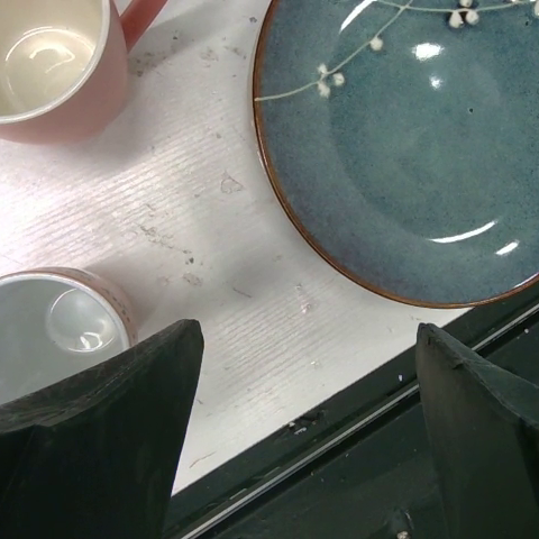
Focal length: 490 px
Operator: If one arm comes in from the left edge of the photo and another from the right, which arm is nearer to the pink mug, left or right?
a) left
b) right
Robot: a)
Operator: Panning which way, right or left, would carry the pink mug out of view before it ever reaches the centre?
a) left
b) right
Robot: b)
